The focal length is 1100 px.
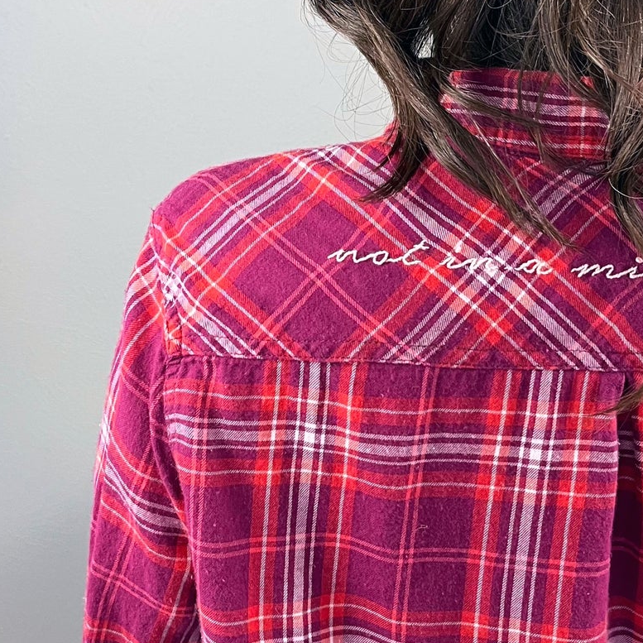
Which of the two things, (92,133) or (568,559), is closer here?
(568,559)

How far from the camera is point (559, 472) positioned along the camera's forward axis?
58cm

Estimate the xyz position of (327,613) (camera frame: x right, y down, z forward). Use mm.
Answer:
(3, 165, 642)

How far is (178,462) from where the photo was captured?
24.3 inches

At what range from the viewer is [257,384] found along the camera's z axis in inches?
23.1

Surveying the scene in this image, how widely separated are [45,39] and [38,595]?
89 cm

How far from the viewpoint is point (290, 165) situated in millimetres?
585

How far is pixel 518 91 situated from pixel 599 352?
138mm

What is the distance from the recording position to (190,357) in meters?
0.60

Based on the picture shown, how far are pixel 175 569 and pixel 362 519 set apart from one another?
14 cm

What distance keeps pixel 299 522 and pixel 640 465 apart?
0.61 ft

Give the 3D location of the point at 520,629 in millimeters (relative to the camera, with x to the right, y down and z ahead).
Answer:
(108, 166, 610)

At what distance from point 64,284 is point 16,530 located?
42 cm

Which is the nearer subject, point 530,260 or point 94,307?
point 530,260

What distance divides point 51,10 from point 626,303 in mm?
1183

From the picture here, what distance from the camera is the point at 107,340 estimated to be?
5.60ft

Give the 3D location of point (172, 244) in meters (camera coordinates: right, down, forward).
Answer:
(-0.08, -0.04, 0.60)

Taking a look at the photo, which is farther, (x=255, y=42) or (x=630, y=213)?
(x=255, y=42)

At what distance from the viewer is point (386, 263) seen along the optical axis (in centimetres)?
56

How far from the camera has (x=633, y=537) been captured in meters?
0.62

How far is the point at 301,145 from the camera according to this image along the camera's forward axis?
1620 mm
